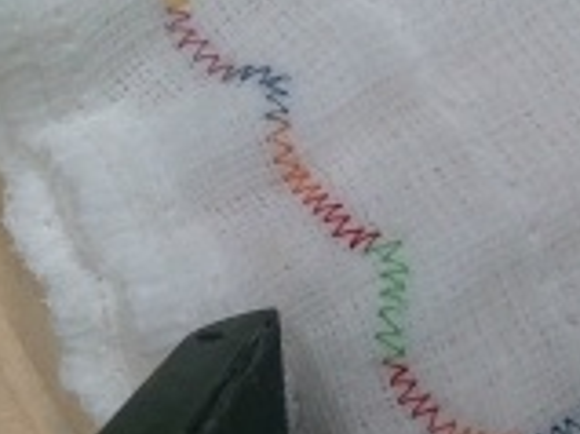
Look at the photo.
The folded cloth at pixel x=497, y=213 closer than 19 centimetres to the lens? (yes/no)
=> Yes.
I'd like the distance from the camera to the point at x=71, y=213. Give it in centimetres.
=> 12.5 centimetres.
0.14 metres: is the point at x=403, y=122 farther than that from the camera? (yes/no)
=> No.
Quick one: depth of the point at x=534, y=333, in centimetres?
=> 10.7 centimetres.
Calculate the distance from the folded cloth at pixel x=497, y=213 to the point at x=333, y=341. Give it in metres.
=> 0.026 metres.
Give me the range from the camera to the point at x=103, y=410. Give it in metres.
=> 0.107 metres.
